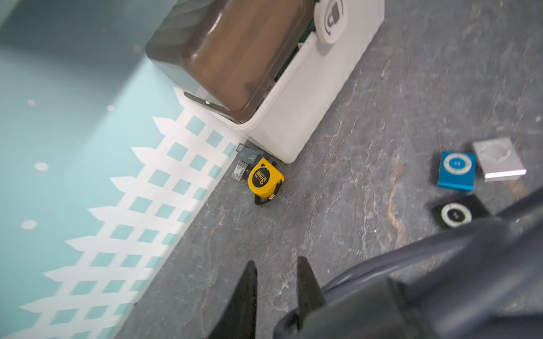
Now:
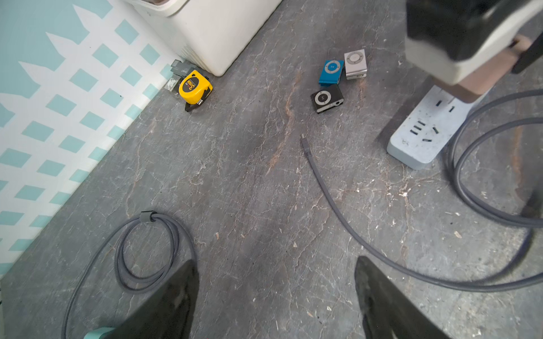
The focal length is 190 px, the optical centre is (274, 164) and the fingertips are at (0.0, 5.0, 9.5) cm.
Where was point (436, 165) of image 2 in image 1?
out of view
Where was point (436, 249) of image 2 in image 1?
out of view
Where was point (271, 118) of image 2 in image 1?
[369, 228]
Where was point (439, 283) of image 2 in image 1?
out of view
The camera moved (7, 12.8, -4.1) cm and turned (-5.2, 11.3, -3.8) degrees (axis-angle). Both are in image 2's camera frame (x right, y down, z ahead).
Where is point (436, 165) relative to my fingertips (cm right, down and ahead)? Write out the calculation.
In image 1: out of view, so can't triangulate
Estimated depth ≈ 21.4 cm
Right of the camera = (x - centre x) · depth / focal length = (436 - 274) · 21.4 / 190 = 18.2 cm
Down from the camera = (y - centre y) · depth / focal length = (165 - 164) · 21.4 / 190 = 0.1 cm
Offset = (right, down, depth) - fingertips = (18.2, 0.1, 21.4) - (0.0, 5.0, 9.5) = (18.2, -4.9, 11.9) cm
Between the fingers? no
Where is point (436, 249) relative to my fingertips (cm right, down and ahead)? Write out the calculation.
In image 1: out of view, so can't triangulate
Estimated depth ≈ 18.9 cm
Right of the camera ≈ 16.1 cm
Down from the camera ≈ 8.0 cm
Offset = (right, down, depth) - fingertips = (16.1, 8.0, 18.9) - (0.0, 5.0, 9.5) = (16.1, 3.0, 9.4) cm
Between the fingers? no
